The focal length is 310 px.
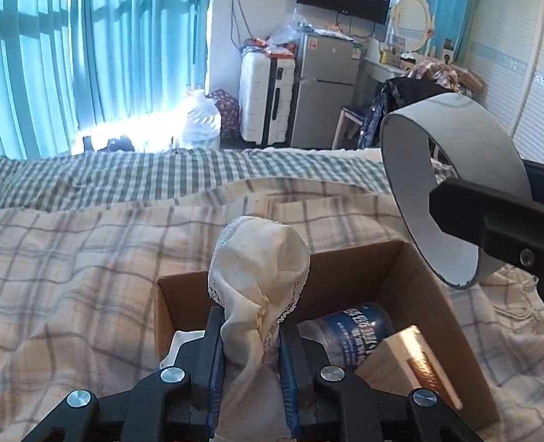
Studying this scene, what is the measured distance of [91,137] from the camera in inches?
71.20

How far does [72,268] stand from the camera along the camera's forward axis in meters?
0.287

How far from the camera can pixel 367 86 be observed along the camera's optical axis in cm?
202.4

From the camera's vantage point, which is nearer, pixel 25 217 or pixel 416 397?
pixel 416 397

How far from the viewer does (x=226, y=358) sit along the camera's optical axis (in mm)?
95

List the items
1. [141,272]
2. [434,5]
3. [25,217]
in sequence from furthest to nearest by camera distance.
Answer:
1. [434,5]
2. [25,217]
3. [141,272]

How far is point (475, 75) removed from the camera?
1.971 metres

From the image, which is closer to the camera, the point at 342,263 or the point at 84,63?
the point at 342,263

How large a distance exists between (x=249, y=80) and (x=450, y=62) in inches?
73.03

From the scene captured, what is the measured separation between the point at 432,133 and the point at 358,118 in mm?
1607

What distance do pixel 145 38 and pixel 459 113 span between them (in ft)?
7.403

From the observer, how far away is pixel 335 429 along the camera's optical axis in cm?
6.3

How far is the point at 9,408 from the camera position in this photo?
0.488ft

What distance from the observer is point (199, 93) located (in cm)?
156.3

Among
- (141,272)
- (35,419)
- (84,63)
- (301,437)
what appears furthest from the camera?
(84,63)

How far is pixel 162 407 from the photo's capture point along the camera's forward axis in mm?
60

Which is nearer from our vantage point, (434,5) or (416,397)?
(416,397)

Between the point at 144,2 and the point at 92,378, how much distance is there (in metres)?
2.243

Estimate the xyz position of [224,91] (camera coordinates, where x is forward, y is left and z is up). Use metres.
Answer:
(1.921, 0.304, 0.870)

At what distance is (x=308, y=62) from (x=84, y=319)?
1.859 metres

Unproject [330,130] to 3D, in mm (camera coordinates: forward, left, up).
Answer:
(2025, -407, 622)

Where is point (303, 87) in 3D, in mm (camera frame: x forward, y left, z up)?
(1787, -207, 829)

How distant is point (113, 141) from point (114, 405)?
2.053m
